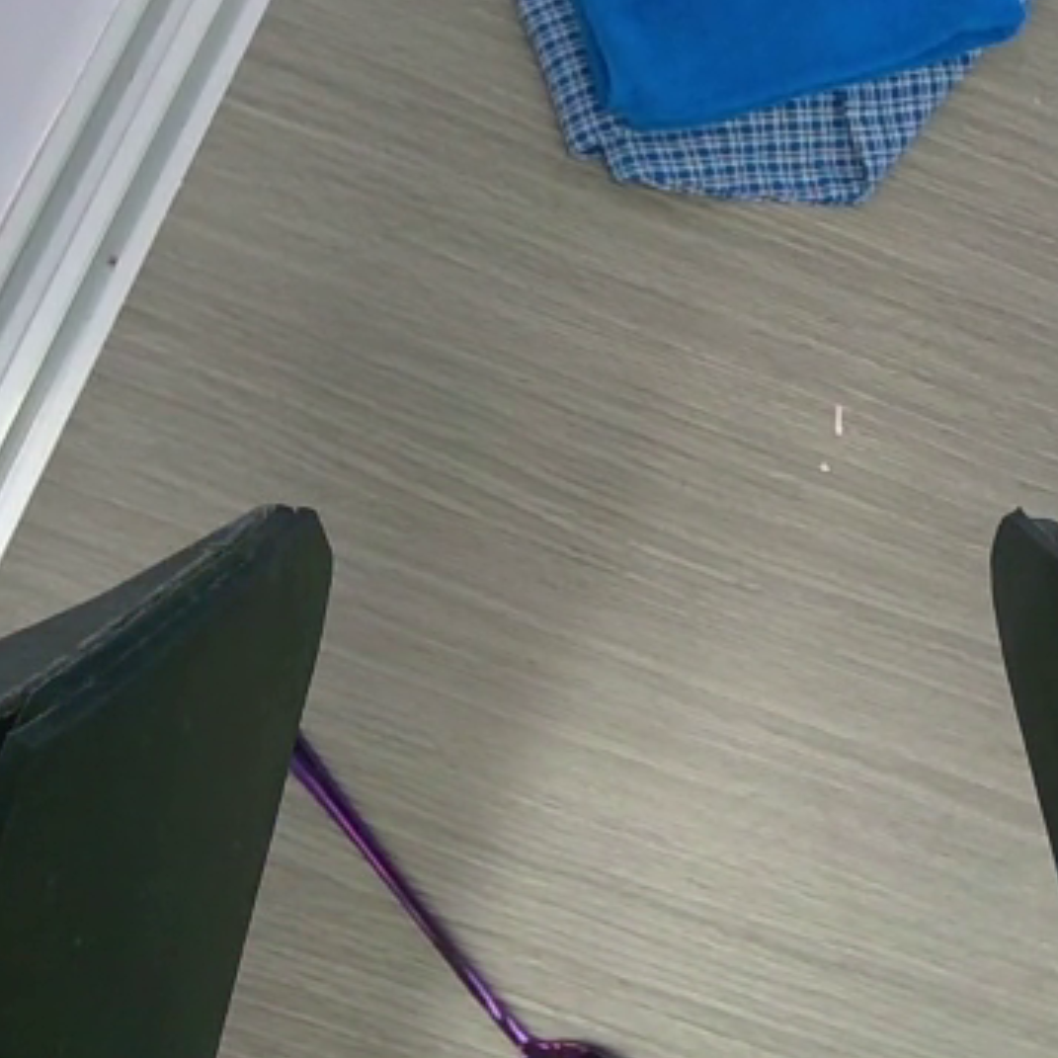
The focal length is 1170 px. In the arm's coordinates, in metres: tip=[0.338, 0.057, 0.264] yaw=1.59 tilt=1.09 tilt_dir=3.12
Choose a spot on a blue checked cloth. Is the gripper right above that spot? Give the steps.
Blue checked cloth: pixel (772, 140)
Where the gripper would land: (594, 609)
Error right in the picture ≈ 0.059 m
Error up in the picture ≈ 0.163 m
Picture right, in the arm's axes = (cos(yaw), sin(yaw)) = (cos(1.59), sin(1.59)) = (-0.019, 1.000)
Picture up, in the arm's axes = (-sin(yaw), cos(yaw)) = (-1.000, -0.019)
Move = error right * picture right + error up * picture up = 0.059 * (-0.019, 1.000) + 0.163 * (-1.000, -0.019) = (-0.164, 0.056) m
Target = tip + move = (0.338, 0.057) + (-0.164, 0.056) = (0.174, 0.113) m
Length of the move = sqrt((-0.164)^2 + 0.056^2) = 0.173 m
Lined up (within 0.02 m)? 0.173 >= 0.02, so no
